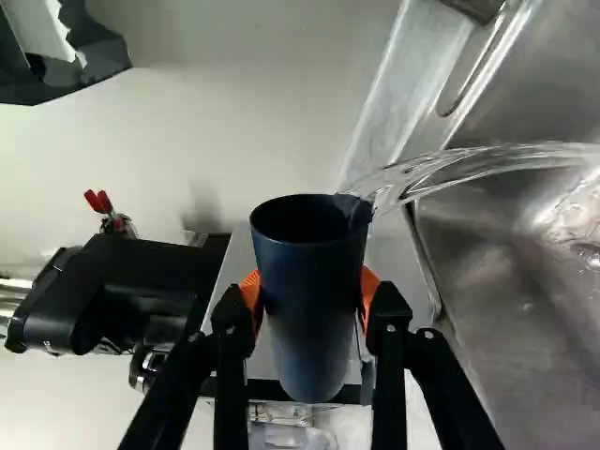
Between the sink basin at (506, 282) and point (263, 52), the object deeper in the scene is point (263, 52).
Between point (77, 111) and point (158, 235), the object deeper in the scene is point (158, 235).
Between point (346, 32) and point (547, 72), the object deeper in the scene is point (346, 32).
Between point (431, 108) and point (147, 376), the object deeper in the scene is point (147, 376).
